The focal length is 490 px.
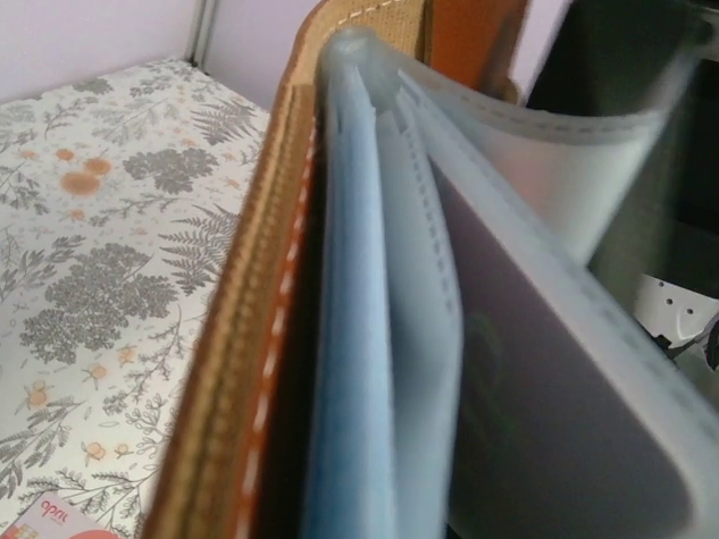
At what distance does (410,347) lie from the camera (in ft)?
0.208

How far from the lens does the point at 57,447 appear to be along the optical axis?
0.341 meters

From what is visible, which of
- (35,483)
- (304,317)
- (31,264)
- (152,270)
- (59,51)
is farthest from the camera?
(59,51)

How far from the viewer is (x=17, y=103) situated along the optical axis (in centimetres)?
57.6

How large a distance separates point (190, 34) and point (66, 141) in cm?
38.3

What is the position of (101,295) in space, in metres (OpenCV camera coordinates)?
(-0.242, 0.024, 0.443)

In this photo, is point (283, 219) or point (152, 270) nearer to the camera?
point (283, 219)

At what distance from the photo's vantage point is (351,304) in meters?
0.061

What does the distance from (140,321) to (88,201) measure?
0.171 meters

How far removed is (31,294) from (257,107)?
0.514 meters

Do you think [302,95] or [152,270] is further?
[152,270]

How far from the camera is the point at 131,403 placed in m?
0.387

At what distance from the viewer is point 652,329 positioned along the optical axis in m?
0.500

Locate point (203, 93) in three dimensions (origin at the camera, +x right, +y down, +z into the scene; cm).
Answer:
(-25.2, -28.5, 77.7)

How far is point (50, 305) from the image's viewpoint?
0.413m

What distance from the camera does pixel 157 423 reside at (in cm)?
38.4

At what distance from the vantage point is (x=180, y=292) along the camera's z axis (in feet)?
1.591

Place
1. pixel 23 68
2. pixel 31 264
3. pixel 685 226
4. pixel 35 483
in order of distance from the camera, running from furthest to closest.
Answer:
pixel 23 68 → pixel 31 264 → pixel 35 483 → pixel 685 226

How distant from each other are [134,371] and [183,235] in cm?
18.5

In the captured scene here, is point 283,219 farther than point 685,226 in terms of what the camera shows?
No

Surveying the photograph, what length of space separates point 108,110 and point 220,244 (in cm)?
27.7

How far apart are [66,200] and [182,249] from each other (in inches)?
5.23

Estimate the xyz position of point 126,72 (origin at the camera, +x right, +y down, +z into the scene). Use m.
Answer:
(-0.359, -0.304, 0.728)
